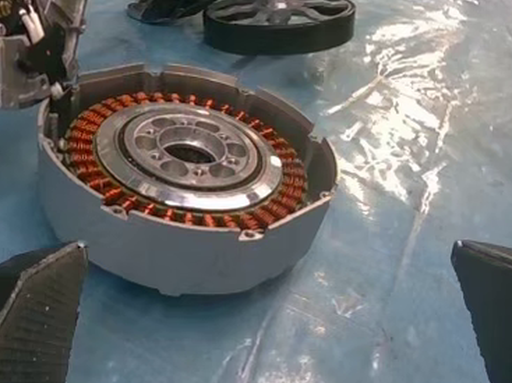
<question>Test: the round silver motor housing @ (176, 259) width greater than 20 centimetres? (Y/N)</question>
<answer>N</answer>
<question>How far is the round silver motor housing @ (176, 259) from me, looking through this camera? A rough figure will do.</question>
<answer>14 centimetres</answer>
